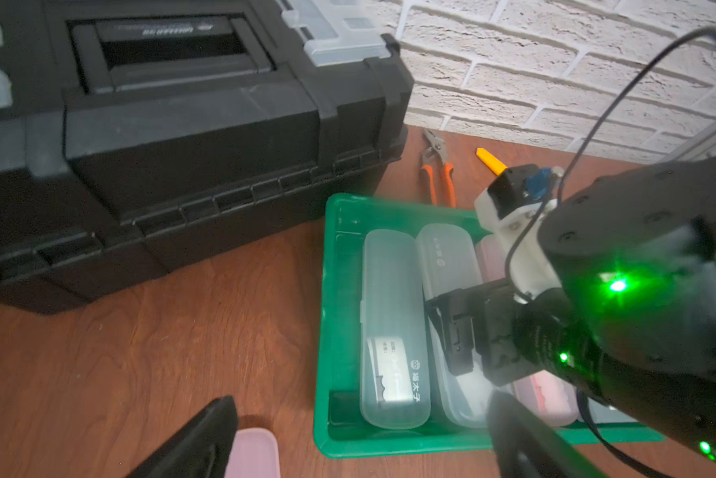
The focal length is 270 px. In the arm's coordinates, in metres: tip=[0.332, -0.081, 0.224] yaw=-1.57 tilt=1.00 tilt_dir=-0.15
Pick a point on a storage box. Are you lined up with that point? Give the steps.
Storage box: at (344, 436)
Going straight down, the gripper lands at: (324, 411)
Offset right in the picture ~ 0.020 m
Offset up in the picture ~ -0.018 m
Picture right, in the arm's axes = (cos(yaw), sin(yaw)) = (cos(-1.57), sin(-1.57)) = (0.001, -1.000)
Picture up, in the arm's axes = (-sin(yaw), cos(yaw)) = (1.000, 0.001)
Move = offset right * picture right + offset up * picture up = 0.020 * (0.001, -1.000) + (-0.018) * (1.000, 0.001) = (-0.018, -0.020) m
Goal = tip + move = (0.332, -0.081) + (-0.018, -0.020) = (0.314, -0.101) m
Length of the move = sqrt((-0.018)**2 + (-0.020)**2) = 0.027 m
Lined up (within 0.02 m)? 0.027 >= 0.02, so no
